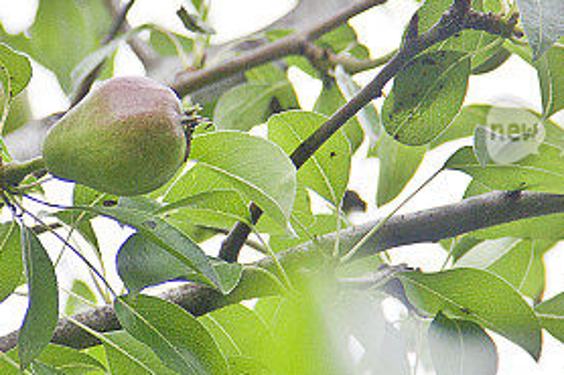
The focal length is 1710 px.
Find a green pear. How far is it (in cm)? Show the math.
Position in the image: (120, 138)
Opposite edges: (45, 159), (187, 120)
Span in pixels = sqrt((187 - 45)**2 + (159 - 120)**2) = 147 px
Real span ~ 4.7 cm
Depth = focal length * real span / span in pixels = 1710 * 4.7 / 147 = 54.7 cm
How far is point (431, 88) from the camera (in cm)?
58.3
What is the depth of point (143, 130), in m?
0.55
